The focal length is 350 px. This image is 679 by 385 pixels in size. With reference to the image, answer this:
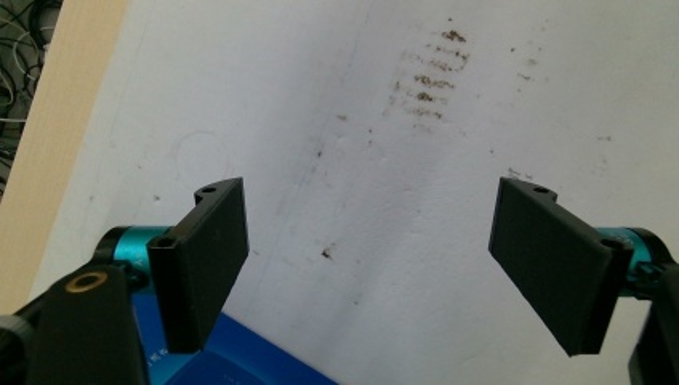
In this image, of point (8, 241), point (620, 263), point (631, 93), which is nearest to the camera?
point (620, 263)

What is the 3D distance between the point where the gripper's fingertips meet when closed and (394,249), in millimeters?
148

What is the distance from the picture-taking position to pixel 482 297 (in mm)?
242

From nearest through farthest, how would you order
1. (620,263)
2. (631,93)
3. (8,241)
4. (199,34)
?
(620,263) < (631,93) < (199,34) < (8,241)

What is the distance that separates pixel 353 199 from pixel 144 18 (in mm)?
236

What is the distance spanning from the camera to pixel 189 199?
0.949 ft

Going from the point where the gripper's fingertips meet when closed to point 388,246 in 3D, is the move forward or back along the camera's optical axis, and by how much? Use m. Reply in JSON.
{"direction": "forward", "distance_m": 0.142}

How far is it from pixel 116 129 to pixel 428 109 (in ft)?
0.872

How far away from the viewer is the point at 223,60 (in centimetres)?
27.9

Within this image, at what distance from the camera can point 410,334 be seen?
9.99 inches

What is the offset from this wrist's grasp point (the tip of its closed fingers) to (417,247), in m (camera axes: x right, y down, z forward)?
(0.046, 0.032, 0.137)

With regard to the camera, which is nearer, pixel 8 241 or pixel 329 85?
pixel 329 85

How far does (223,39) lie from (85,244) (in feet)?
0.734

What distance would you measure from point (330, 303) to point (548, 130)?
0.196 m

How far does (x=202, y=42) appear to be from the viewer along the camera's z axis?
28.2 cm

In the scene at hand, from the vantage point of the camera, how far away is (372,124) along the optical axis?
10.03 inches

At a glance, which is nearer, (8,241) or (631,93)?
(631,93)

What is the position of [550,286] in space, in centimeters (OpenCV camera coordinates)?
(5.0, 2.2, 8.2)

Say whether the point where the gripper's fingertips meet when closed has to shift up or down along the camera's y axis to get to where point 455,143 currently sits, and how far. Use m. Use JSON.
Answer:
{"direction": "up", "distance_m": 0.042}

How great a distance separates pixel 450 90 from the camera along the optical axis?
242 mm

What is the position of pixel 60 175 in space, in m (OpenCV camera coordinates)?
(-0.274, -0.017, 0.337)

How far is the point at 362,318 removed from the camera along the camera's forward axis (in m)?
0.261

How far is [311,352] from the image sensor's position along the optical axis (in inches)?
10.66

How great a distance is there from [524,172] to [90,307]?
9.64 inches

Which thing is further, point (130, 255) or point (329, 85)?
point (329, 85)

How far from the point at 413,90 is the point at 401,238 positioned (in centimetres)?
10.6

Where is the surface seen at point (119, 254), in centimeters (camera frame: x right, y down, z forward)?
(-4.8, 1.3, 7.5)
